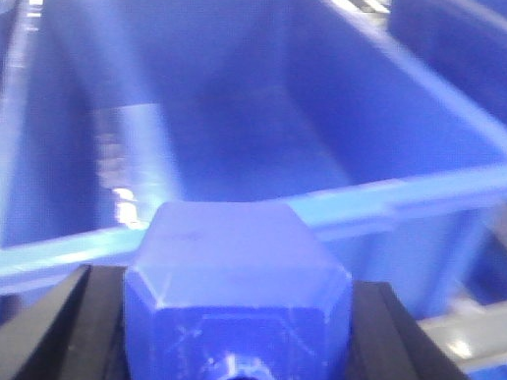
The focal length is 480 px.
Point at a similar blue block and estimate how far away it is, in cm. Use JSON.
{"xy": [238, 298], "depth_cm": 8.3}
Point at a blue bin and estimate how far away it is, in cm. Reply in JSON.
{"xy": [143, 99], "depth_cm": 68.8}
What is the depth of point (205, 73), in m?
0.683
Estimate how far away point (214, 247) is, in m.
0.102
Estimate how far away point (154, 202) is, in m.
0.533
